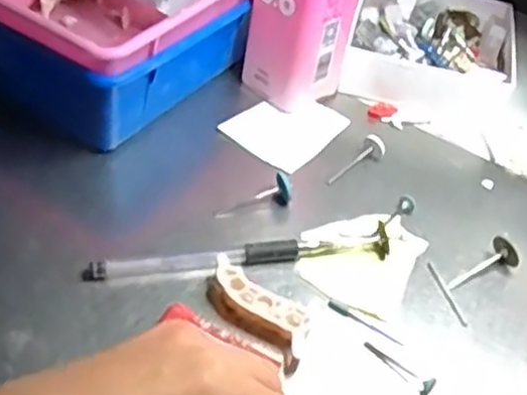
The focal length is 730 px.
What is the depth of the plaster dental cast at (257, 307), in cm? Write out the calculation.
Endpoints: (208, 278), (300, 357)
Actual size ≈ 6.2 cm
Apparent size = √((300 − 208)² + (357 − 278)²) = 121 px
Distance from the camera = focal length × actual size ÷ apparent size = 730 × 6.2 ÷ 121 = 37.4 cm
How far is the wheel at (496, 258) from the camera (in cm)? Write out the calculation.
Endpoints: (449, 291), (504, 236)
Actual size ≈ 4.4 cm
Apparent size = √((504 − 449)² + (291 − 236)²) = 78 px
Distance from the camera = focal length × actual size ÷ apparent size = 730 × 4.4 ÷ 78 = 41.2 cm
